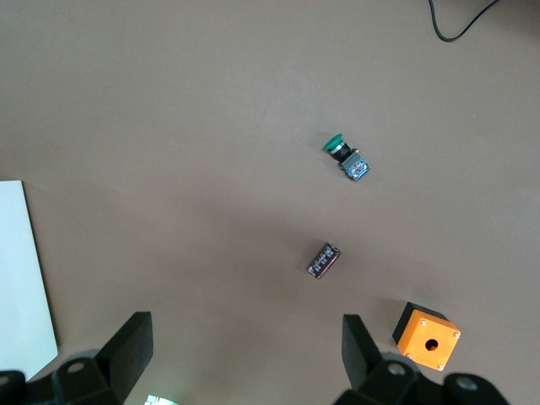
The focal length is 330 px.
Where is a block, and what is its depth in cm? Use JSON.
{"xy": [325, 260], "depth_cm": 56.7}
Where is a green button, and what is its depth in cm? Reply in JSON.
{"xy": [346, 155], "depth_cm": 54.1}
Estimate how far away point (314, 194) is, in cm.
57.8
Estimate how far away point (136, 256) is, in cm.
61.4
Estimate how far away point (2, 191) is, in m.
0.563
